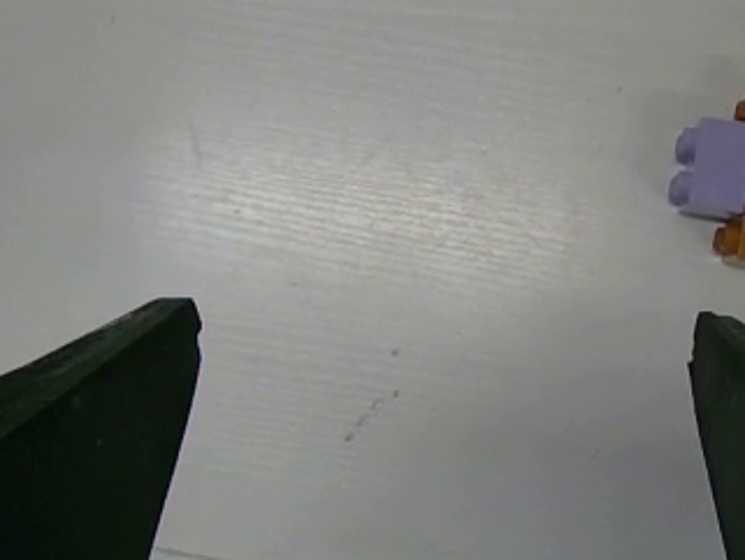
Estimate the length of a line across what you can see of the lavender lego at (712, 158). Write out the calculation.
Physical span ≈ 3.4 cm
Edge pixels: (704, 216), (718, 119)
Span in pixels = sqrt((718 - 704)^2 + (216 - 119)^2) = 98 px
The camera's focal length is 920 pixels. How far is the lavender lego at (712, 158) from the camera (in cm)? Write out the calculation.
Depth = focal length * physical span / span in pixels = 920 * 3.4 / 98 = 31.9 cm
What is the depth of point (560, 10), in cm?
35.5
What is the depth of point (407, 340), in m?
0.350
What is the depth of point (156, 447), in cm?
13.3
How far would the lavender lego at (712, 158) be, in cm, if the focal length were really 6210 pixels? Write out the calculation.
Depth = focal length * physical span / span in pixels = 6210 * 3.4 / 98 = 215.4 cm
